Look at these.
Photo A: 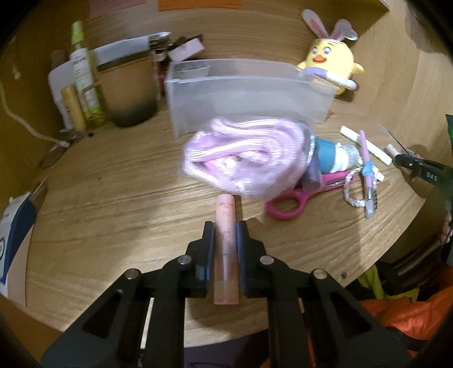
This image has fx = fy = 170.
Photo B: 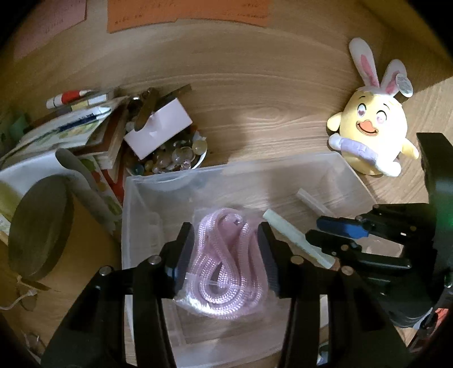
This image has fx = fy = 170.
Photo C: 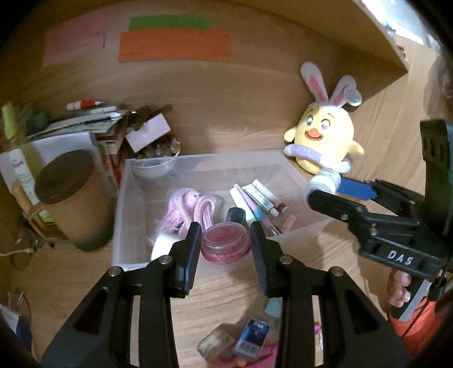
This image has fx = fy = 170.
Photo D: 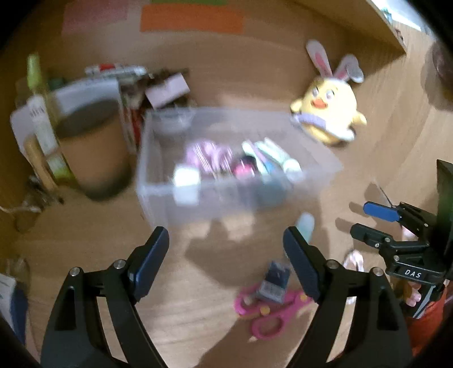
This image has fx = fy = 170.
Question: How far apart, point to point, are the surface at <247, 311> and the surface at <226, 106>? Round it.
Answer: 41cm

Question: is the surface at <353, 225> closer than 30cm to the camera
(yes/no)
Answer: Yes

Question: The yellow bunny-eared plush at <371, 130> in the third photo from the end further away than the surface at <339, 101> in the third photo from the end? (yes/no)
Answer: No

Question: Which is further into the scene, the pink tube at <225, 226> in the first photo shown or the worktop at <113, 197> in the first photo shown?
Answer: The worktop

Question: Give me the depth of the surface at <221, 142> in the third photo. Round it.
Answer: 40cm

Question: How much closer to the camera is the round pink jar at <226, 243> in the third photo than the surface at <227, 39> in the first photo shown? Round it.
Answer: 23cm

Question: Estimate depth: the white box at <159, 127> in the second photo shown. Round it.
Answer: 17cm

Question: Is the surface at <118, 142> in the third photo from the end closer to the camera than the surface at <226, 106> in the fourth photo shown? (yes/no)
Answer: Yes

